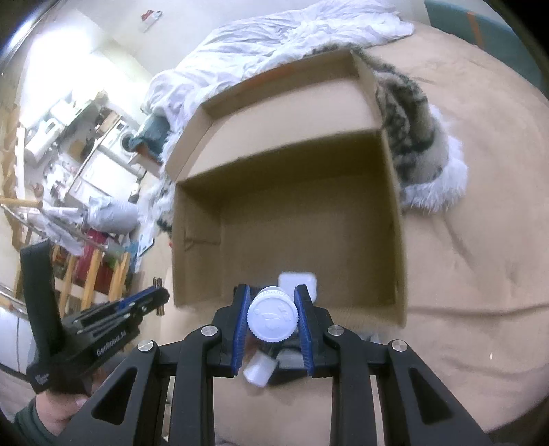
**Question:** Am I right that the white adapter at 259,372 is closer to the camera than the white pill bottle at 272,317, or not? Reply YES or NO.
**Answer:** NO

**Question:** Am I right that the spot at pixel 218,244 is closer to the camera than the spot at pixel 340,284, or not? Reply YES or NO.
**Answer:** NO

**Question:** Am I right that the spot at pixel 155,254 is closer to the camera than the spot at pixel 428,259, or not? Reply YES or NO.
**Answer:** NO

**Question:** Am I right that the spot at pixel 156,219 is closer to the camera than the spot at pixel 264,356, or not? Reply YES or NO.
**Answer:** NO

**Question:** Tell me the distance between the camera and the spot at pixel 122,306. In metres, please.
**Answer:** 0.170 meters

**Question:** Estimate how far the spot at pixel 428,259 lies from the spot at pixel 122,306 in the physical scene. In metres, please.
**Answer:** 0.362 meters

